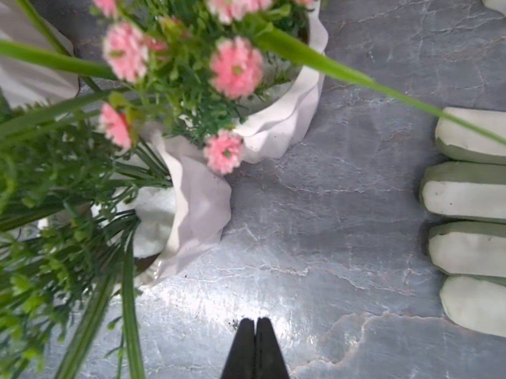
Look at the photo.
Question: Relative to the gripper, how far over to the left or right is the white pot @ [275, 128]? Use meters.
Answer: 0.010 m to the right

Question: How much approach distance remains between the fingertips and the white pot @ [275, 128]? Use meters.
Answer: 0.066 m

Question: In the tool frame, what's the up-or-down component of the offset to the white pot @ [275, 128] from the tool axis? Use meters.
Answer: 0.051 m up

